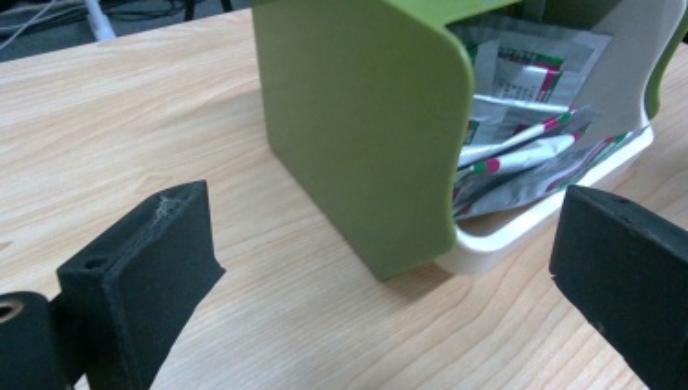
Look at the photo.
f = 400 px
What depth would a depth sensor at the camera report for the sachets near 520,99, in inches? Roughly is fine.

About 8 inches from the camera.

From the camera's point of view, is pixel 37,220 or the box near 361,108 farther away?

Pixel 37,220, by depth.

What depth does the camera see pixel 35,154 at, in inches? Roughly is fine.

About 10 inches.

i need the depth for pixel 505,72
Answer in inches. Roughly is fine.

Pixel 505,72 sits about 8 inches away.

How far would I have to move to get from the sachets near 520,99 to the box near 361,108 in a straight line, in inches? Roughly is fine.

Somewhere around 4 inches.

